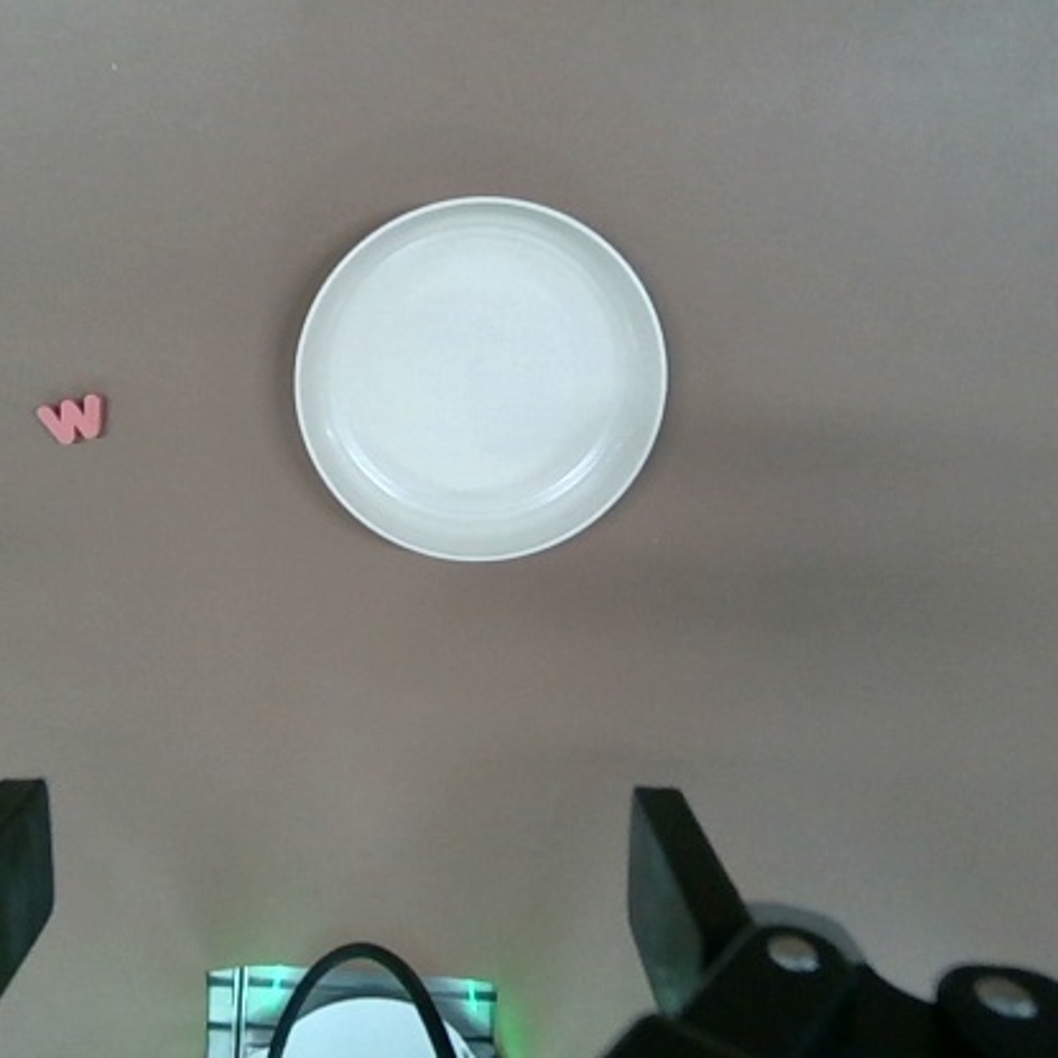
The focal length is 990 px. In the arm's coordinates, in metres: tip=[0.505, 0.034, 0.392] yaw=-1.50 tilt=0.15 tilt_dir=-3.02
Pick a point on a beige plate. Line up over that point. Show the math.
Beige plate: pixel (480, 378)
Spot straight below the gripper: (381, 375)
Error right in the picture ≈ 0.055 m
Error up in the picture ≈ -0.003 m
Picture right, in the arm's axes = (cos(yaw), sin(yaw)) = (cos(-1.50), sin(-1.50)) = (0.071, -0.997)
Picture up, in the arm's axes = (-sin(yaw), cos(yaw)) = (0.997, 0.071)
Move = error right × picture right + error up × picture up = 0.055 × (0.071, -0.997) + (-0.003) × (0.997, 0.071) = (0.001, -0.055) m
Goal = tip + move = (0.505, 0.034) + (0.001, -0.055) = (0.506, -0.021) m
Length of the move = √(0.001² + (-0.055)²) = 0.055 m
Lined up before moving (within 0.02 m)? 0.055 ≥ 0.02, so no
